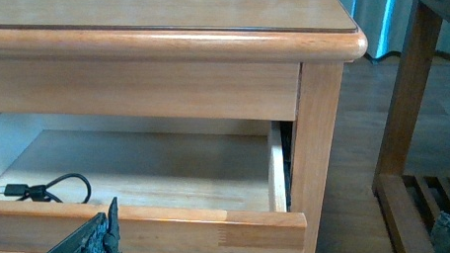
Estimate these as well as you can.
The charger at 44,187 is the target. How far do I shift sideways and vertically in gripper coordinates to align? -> 22.0cm to the left; 20.3cm down.
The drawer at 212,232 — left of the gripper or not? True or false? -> True.
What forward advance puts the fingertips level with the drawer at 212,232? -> 12.8cm.
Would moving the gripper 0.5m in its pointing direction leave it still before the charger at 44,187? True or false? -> False.
